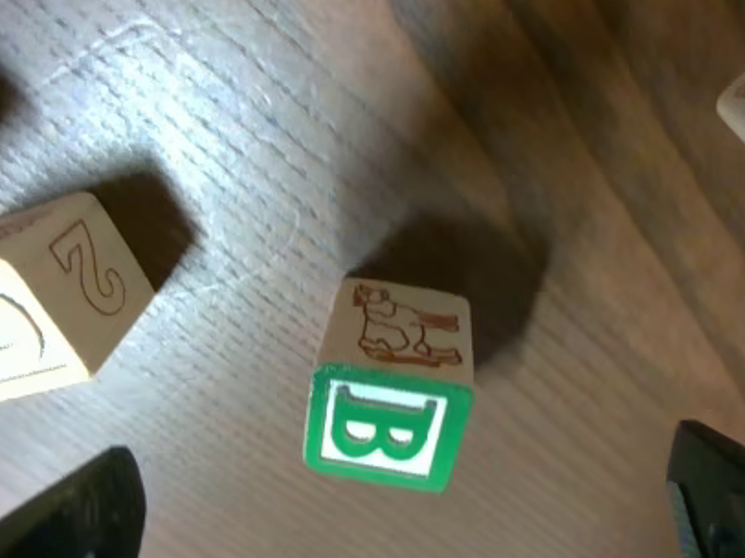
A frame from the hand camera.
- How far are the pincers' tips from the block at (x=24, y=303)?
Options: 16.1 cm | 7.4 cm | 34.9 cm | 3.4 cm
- 7.4 cm
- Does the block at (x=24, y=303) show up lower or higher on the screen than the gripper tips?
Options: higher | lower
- higher
